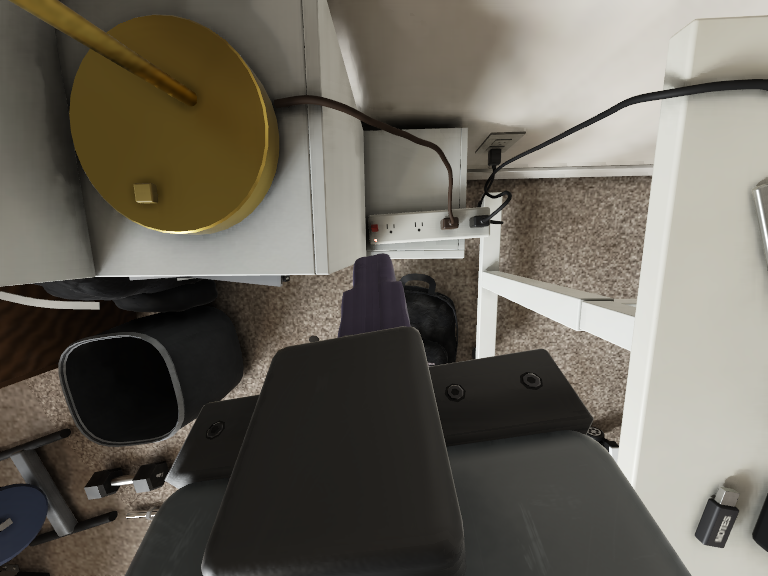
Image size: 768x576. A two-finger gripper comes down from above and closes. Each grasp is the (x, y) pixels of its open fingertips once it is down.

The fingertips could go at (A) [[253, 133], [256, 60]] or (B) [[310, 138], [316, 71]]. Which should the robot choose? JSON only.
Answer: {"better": "B", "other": "misses"}

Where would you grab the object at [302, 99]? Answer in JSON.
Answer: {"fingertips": [[308, 86], [311, 124]]}

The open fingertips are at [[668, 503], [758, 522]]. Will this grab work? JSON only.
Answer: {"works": false, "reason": "blocked"}

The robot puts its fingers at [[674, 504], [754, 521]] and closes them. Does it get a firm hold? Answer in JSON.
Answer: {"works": false, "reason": "blocked"}

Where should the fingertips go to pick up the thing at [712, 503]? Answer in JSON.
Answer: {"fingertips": [[695, 547], [734, 477]]}

